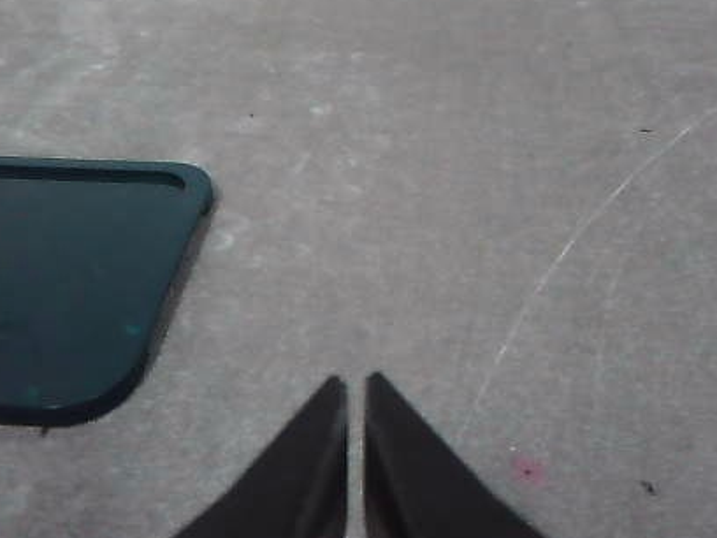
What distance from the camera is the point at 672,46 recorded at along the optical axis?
541mm

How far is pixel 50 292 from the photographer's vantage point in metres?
0.317

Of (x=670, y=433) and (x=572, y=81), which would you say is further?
(x=572, y=81)

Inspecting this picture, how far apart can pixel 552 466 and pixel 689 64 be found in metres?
0.362

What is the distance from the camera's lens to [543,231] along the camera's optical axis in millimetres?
363

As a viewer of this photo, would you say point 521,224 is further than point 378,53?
No

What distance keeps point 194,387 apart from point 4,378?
6.5cm

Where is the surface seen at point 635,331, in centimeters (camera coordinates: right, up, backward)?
(10.7, -2.4, -31.1)

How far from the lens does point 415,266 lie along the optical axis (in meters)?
0.341

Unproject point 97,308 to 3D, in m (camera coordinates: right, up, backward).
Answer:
(-0.102, -0.015, -0.311)

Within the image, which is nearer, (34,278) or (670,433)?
(670,433)

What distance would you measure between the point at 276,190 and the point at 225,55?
174 millimetres

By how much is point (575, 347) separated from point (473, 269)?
57 millimetres

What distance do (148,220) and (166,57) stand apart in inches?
7.73

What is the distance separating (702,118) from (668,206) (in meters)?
0.106

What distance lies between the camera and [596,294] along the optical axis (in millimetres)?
329

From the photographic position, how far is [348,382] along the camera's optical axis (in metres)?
0.288

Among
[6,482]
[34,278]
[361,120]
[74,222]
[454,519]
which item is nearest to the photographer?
[454,519]

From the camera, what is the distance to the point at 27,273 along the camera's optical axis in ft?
1.075

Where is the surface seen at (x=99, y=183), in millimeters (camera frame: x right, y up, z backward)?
(-127, 42, -384)

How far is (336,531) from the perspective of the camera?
0.349 ft

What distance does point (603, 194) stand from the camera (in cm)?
38.9

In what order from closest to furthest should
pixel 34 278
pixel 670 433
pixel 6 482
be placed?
pixel 6 482 → pixel 670 433 → pixel 34 278
